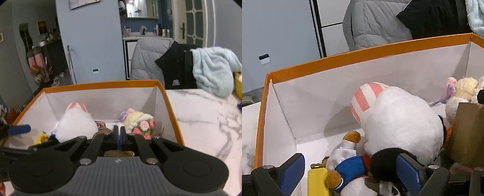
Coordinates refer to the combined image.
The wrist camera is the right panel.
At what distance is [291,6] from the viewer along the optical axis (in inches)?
56.89

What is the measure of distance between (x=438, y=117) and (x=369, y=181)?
0.313 ft

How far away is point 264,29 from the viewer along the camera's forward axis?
4.769ft

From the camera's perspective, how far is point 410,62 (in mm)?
272

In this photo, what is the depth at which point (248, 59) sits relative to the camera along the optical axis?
152.1cm

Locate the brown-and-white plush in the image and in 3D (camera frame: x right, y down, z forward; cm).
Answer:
[368, 193], at (0.5, 7.7, 15.8)

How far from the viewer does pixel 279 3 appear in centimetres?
139.2

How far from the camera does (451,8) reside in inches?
22.41

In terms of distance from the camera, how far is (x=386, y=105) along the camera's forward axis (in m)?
0.193

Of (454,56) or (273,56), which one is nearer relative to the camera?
(454,56)

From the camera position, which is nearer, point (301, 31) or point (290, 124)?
point (290, 124)

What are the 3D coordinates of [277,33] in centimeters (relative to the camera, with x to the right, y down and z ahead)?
(-67.2, -51.6, 151.9)

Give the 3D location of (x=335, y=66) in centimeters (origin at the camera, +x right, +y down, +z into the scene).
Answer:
(-3.2, -3.8, 24.6)

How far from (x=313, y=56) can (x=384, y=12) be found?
1.132m

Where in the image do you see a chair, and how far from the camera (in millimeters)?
(379, 13), 756 millimeters

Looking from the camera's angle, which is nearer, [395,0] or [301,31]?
[395,0]

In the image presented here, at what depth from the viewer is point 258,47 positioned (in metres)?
1.505

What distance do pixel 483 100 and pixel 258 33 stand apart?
5.432 feet

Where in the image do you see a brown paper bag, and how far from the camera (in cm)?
(483, 137), 16.5 cm

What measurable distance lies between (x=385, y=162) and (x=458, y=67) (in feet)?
0.709
